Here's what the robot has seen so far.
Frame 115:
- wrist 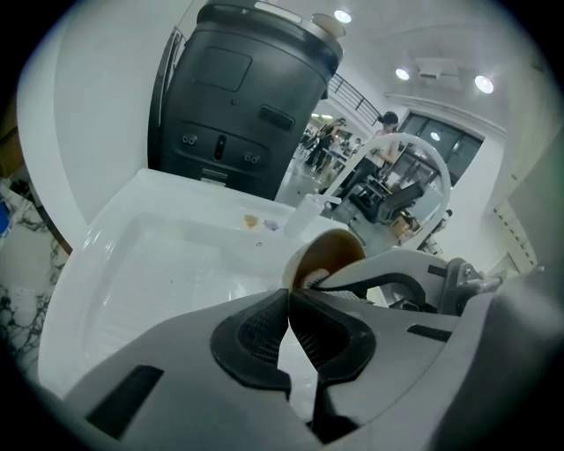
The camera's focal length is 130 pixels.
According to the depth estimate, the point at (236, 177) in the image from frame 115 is 48.8 cm from the camera.
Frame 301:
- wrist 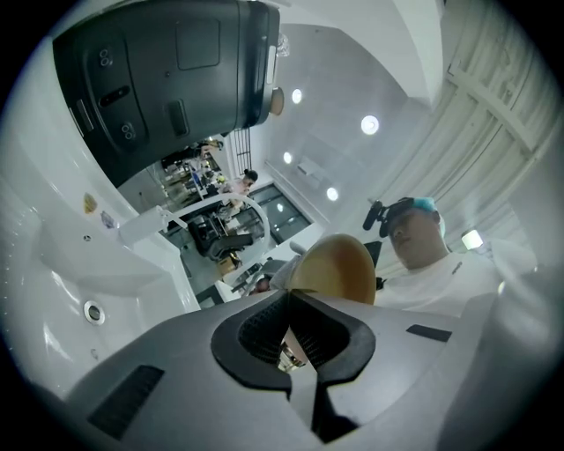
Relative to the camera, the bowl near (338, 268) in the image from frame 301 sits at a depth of 14.4 cm.
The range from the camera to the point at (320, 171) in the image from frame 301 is 456.6 cm.
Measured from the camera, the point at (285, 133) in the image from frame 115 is 41.6 cm away.
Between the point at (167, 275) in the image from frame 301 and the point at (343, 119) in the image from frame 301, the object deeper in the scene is the point at (343, 119) in the image from frame 301.
